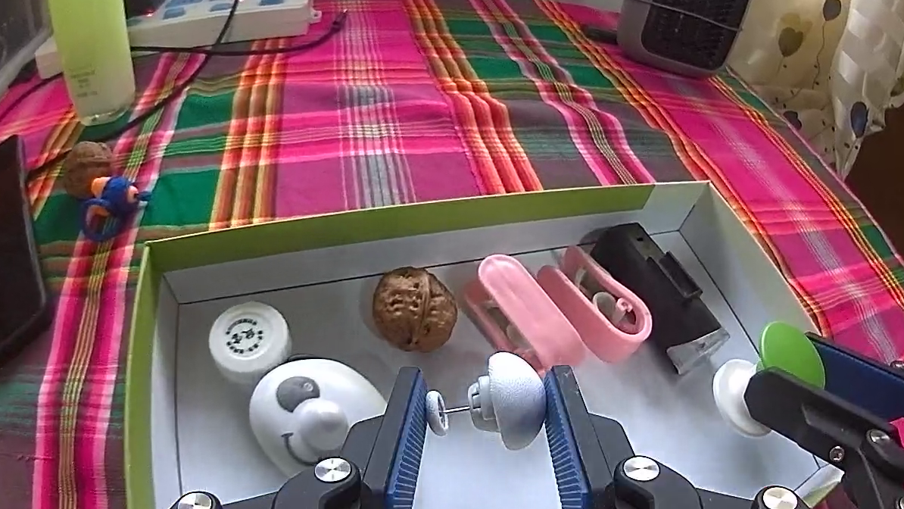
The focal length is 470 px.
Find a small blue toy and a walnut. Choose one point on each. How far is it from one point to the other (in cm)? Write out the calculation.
Small blue toy: pixel (113, 198), depth: about 15.7 cm
Walnut: pixel (415, 308), depth: about 14.5 cm
Difference in the image plane: about 14.8 cm
Depth difference = 15.7 - 14.5 = 1.2 cm
Distance = sqrt(difference in the image plane^2 + depth difference^2) = sqrt(14.8^2 + 1.2^2) = 14.8 cm
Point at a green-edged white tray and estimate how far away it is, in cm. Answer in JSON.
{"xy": [407, 211], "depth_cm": 15.7}
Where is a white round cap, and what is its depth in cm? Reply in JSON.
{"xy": [247, 341], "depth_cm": 12.9}
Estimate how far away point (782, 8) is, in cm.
50.2
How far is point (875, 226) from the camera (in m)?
0.302
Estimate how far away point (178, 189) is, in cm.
18.5
